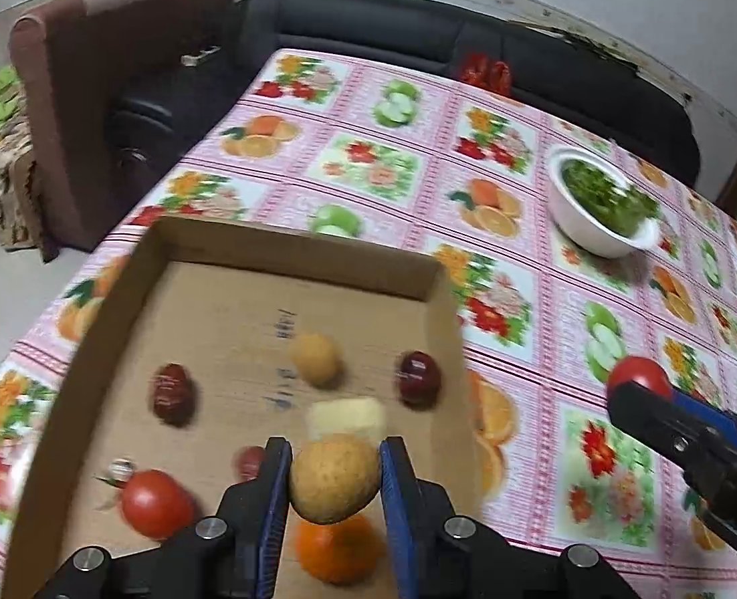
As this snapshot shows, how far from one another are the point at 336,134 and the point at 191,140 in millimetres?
851

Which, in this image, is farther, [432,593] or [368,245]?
[368,245]

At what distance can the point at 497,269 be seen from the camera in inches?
13.23

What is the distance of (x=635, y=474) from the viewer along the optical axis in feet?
0.757

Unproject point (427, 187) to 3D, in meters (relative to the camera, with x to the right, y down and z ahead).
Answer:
(0.058, -0.110, 0.393)

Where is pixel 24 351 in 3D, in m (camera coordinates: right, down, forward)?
(-0.227, 0.028, 0.202)

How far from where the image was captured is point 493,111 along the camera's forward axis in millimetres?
468

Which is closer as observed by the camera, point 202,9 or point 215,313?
point 215,313

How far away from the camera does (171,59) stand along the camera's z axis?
1.171 metres

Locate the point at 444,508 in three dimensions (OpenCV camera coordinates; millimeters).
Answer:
(18, 47, 84)

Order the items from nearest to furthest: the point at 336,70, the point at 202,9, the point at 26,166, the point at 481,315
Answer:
the point at 481,315, the point at 336,70, the point at 26,166, the point at 202,9

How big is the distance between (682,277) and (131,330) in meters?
0.586

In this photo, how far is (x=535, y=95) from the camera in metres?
1.209

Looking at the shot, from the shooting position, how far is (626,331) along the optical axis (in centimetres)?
32.1

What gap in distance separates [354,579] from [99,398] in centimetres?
16.7

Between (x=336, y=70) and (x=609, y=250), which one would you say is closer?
(x=609, y=250)

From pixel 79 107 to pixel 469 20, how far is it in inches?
51.00

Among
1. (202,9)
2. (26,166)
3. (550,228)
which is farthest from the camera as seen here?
(202,9)

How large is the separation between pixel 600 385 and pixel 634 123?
140.4 cm

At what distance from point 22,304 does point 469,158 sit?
4.839 feet

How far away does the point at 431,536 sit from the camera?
7.4cm

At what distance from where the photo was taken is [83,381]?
177 millimetres

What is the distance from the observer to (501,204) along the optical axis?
403 mm
